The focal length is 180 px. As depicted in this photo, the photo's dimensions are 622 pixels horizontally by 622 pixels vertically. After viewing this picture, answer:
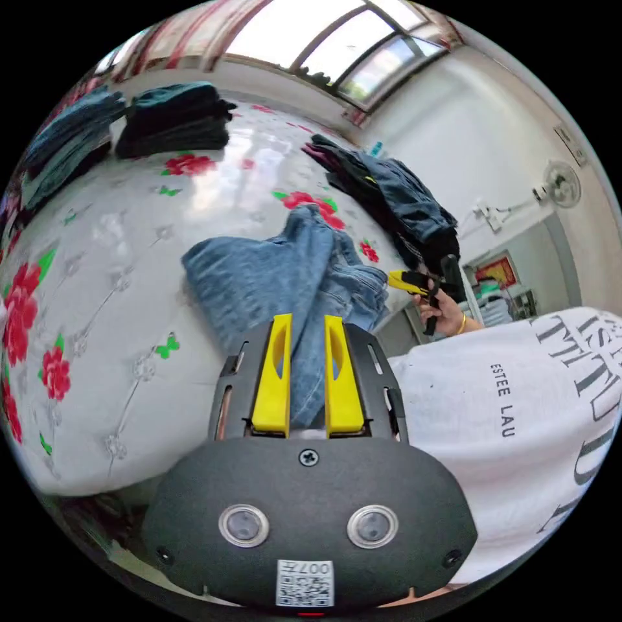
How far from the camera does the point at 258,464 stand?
0.042m
